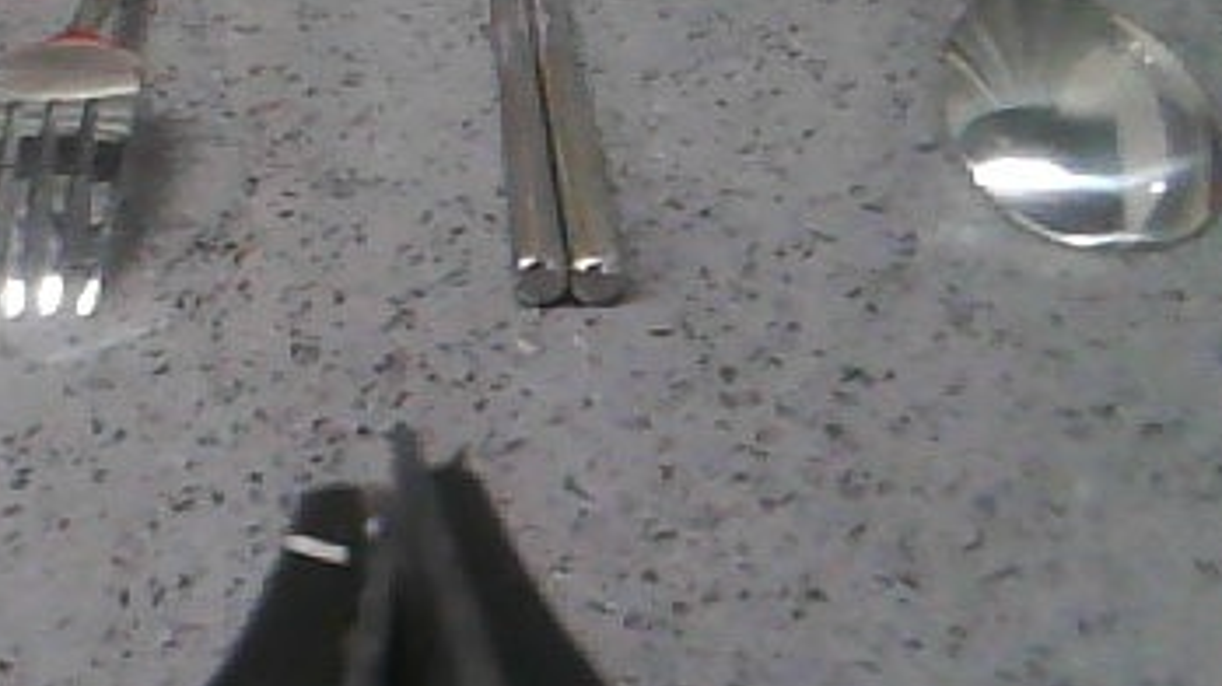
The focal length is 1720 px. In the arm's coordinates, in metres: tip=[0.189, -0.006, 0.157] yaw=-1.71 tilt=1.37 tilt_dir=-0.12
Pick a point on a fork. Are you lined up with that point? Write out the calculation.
Fork: pixel (71, 99)
Spot straight below the gripper: below the picture
Error right in the picture ≈ -0.049 m
Error up in the picture ≈ 0.128 m
Picture right, in the arm's axes = (cos(yaw), sin(yaw)) = (cos(-1.71), sin(-1.71)) = (-0.139, -0.990)
Picture up, in the arm's axes = (-sin(yaw), cos(yaw)) = (0.990, -0.139)
Move = error right × picture right + error up × picture up = -0.049 × (-0.139, -0.990) + 0.128 × (0.990, -0.139) = (0.134, 0.031) m
New position = tip + move = (0.189, -0.006) + (0.134, 0.031) = (0.323, 0.025) m
Distance to move = √(0.134² + 0.031²) = 0.138 m
Lined up (within 0.02 m)? 0.138 ≥ 0.02, so no
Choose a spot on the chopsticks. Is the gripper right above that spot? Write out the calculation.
Chopsticks: pixel (540, 40)
Spot straight below the gripper: below the picture
Error right in the picture ≈ 0.019 m
Error up in the picture ≈ 0.158 m
Picture right, in the arm's axes = (cos(yaw), sin(yaw)) = (cos(-1.71), sin(-1.71)) = (-0.139, -0.990)
Picture up, in the arm's axes = (-sin(yaw), cos(yaw)) = (0.990, -0.139)
Move = error right × picture right + error up × picture up = 0.019 × (-0.139, -0.990) + 0.158 × (0.990, -0.139) = (0.154, -0.041) m
New position = tip + move = (0.189, -0.006) + (0.154, -0.041) = (0.343, -0.047) m
Distance to move = √(0.154² + (-0.041)²) = 0.159 m
Lined up (within 0.02 m)? 0.159 ≥ 0.02, so no
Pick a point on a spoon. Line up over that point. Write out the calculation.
Spoon: pixel (1027, 40)
Spot straight below the gripper: below the picture
Error right in the picture ≈ 0.090 m
Error up in the picture ≈ 0.143 m
Picture right, in the arm's axes = (cos(yaw), sin(yaw)) = (cos(-1.71), sin(-1.71)) = (-0.139, -0.990)
Picture up, in the arm's axes = (-sin(yaw), cos(yaw)) = (0.990, -0.139)
Move = error right × picture right + error up × picture up = 0.090 × (-0.139, -0.990) + 0.143 × (0.990, -0.139) = (0.129, -0.109) m
New position = tip + move = (0.189, -0.006) + (0.129, -0.109) = (0.318, -0.115) m
Distance to move = √(0.129² + (-0.109)²) = 0.169 m
Lined up to begin with (within 0.02 m)? 0.169 ≥ 0.02, so no
